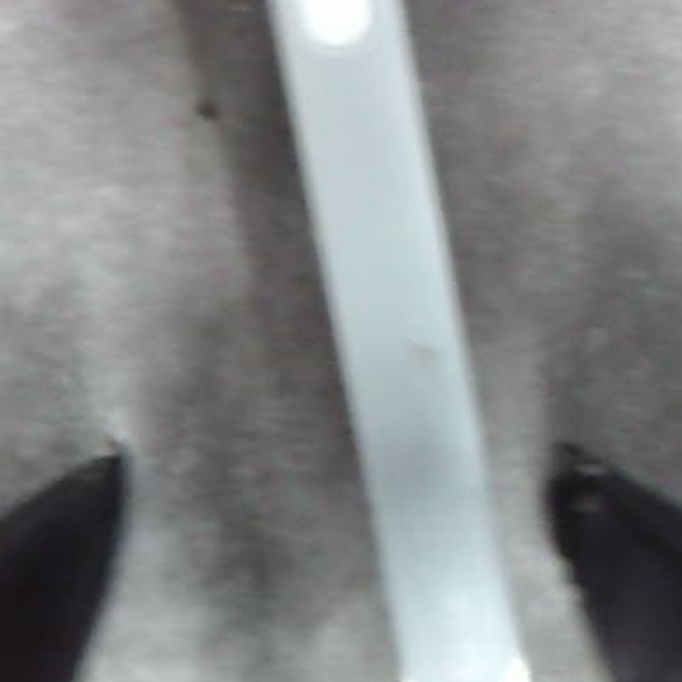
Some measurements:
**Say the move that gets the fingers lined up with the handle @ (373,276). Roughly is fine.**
Right: 0 cm; up: 4 cm

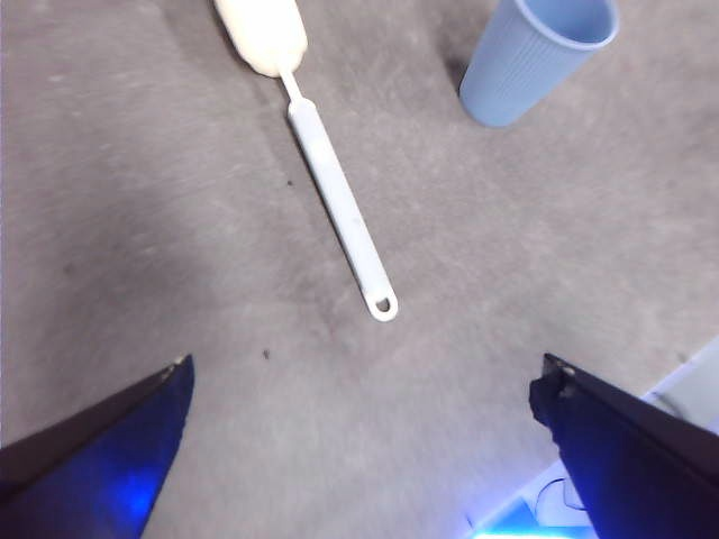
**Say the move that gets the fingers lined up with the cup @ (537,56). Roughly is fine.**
Right: 11 cm; up: 9 cm

